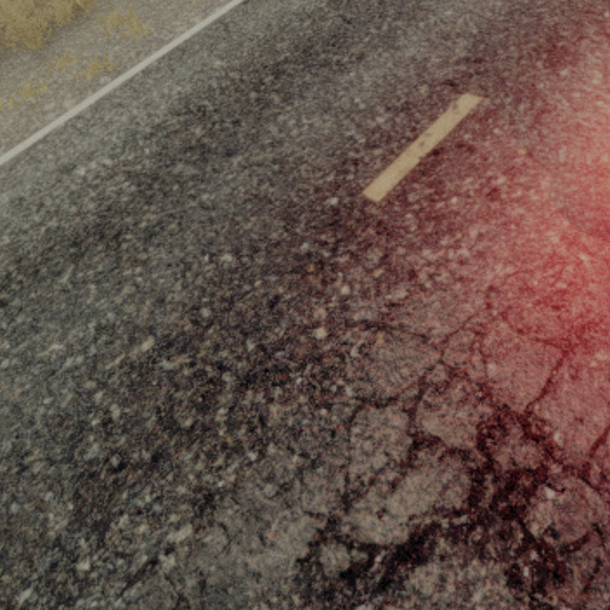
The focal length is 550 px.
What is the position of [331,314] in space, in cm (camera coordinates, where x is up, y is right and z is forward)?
(-5, 19, 392)

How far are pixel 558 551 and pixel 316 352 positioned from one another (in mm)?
1739

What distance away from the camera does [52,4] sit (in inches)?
283

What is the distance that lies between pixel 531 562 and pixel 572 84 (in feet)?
12.7

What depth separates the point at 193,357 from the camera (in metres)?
3.93

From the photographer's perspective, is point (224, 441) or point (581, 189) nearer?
point (224, 441)

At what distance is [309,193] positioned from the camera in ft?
14.9

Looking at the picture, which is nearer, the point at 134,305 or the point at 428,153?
the point at 134,305

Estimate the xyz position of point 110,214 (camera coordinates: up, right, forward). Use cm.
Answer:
(83, -173, 488)

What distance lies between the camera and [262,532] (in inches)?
129

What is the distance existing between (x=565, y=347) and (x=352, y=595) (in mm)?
1913

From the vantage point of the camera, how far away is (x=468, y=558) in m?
3.06

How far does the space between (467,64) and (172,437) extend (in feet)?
13.7

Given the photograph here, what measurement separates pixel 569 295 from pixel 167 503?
9.40ft

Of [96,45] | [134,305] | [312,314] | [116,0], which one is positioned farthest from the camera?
[116,0]

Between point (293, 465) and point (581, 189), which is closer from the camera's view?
point (293, 465)

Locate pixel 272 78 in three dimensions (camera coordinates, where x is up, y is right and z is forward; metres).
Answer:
(2.37, -0.33, 5.53)

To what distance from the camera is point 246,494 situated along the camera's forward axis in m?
3.40

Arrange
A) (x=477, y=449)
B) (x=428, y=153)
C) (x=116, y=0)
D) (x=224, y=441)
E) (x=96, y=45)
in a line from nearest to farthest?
(x=477, y=449) < (x=224, y=441) < (x=428, y=153) < (x=96, y=45) < (x=116, y=0)

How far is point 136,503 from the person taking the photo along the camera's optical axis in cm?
349

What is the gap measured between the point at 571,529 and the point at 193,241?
321cm

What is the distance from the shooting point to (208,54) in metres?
6.06

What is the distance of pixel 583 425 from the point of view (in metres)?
3.29
